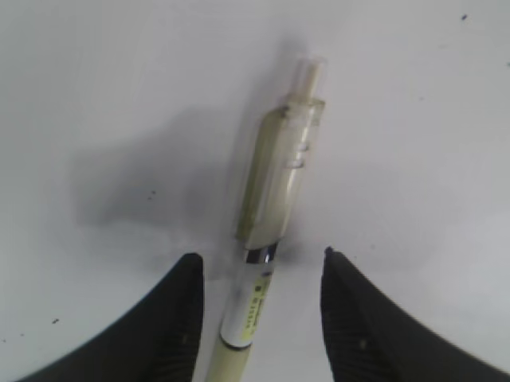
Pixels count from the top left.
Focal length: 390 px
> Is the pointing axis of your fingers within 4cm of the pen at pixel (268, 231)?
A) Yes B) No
A
